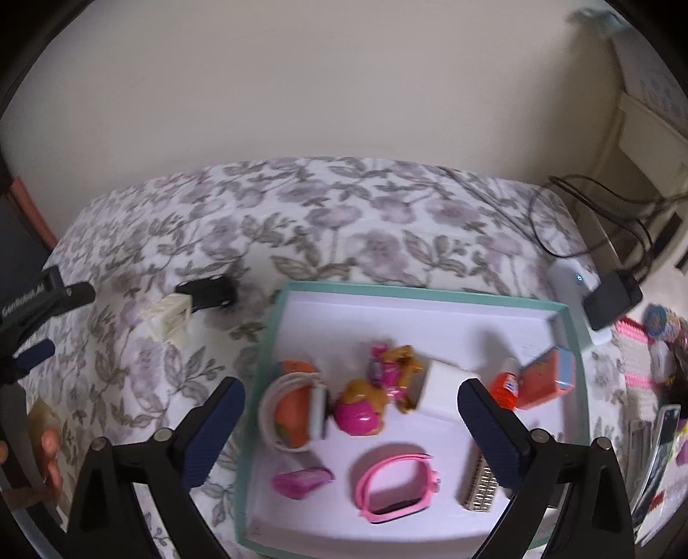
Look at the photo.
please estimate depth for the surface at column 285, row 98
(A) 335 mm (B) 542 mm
A
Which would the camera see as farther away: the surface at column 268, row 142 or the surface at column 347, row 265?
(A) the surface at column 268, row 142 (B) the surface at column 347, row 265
A
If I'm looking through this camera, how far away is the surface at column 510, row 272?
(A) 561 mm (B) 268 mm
B
